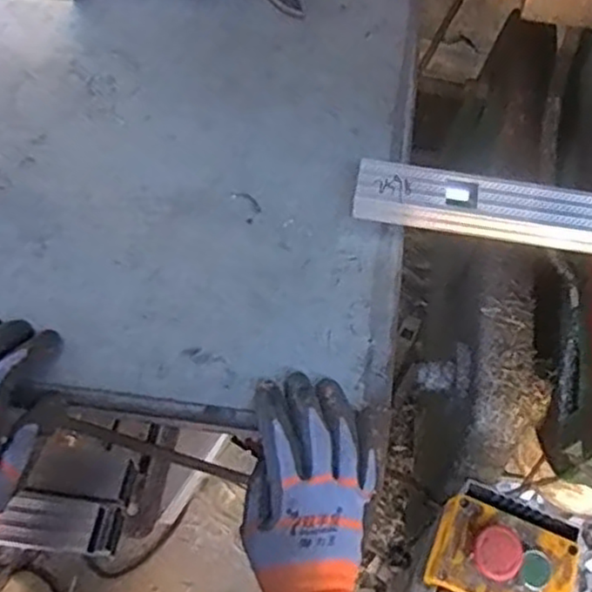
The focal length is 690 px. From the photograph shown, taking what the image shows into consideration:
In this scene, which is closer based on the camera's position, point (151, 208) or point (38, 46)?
point (151, 208)

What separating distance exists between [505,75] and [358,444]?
2.225 ft

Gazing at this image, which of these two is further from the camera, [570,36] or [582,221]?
[570,36]

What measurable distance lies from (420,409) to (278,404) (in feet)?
2.87

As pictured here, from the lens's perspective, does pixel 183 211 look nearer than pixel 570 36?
Yes

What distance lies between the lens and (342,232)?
22.97 inches

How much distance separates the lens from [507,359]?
0.82 m

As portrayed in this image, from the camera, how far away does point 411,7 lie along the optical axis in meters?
0.68

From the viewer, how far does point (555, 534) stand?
56.2 centimetres

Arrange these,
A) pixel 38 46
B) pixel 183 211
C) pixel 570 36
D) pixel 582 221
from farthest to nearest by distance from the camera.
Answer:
1. pixel 570 36
2. pixel 38 46
3. pixel 183 211
4. pixel 582 221

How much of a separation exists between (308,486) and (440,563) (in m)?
0.15

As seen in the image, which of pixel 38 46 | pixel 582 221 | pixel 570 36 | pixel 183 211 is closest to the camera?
pixel 582 221

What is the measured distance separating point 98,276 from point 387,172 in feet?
0.81

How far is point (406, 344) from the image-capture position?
55.12 inches

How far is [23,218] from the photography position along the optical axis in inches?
23.65

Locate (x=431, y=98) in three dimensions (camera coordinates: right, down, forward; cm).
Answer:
(33.2, -48.0, 162.9)

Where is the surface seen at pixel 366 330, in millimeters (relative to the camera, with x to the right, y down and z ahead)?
(58, 26, 549)

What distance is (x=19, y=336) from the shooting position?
54.4 centimetres

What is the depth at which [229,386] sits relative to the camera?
0.54 m

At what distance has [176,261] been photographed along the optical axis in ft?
1.91

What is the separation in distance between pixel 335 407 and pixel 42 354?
22.5 centimetres

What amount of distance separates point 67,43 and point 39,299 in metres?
0.27

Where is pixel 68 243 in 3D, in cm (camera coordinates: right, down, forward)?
(-18.3, -4.5, 59.2)
